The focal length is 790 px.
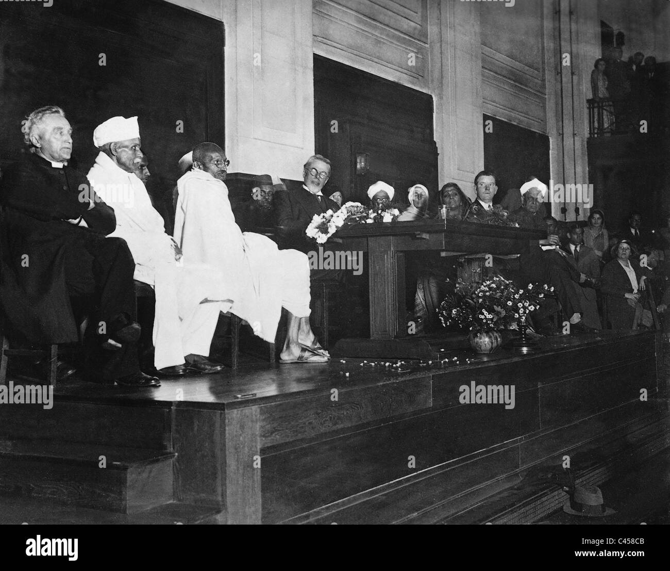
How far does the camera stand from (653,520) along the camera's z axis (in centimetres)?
383

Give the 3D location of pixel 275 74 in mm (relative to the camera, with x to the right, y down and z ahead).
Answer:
(-494, -1770, 6621)

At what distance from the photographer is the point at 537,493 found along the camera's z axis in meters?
4.14

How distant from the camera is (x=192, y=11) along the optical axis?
5773mm

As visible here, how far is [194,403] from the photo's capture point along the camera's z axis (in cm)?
295

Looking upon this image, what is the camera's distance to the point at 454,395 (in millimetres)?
4227

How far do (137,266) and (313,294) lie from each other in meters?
1.44

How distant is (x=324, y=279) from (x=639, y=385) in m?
3.12

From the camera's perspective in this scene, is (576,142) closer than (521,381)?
No

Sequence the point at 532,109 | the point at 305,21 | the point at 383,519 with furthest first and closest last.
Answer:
the point at 532,109, the point at 305,21, the point at 383,519

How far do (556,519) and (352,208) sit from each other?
2.23 metres

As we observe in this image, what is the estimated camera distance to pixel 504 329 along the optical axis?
548 centimetres

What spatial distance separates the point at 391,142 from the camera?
27.1ft

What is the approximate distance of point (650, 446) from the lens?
5.60m

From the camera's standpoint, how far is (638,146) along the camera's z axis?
37.5 feet

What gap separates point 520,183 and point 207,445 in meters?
9.05

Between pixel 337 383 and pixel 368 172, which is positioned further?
pixel 368 172

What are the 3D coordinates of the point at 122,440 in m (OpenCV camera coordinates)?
(-0.84, 0.61, 3.11)

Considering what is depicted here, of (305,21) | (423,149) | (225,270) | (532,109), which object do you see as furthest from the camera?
(532,109)

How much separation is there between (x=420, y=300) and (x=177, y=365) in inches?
90.9

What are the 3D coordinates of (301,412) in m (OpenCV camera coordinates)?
(-0.14, 0.53, 3.28)

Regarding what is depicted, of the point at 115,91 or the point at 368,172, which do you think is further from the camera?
the point at 368,172

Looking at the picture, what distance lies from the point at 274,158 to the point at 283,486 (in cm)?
388
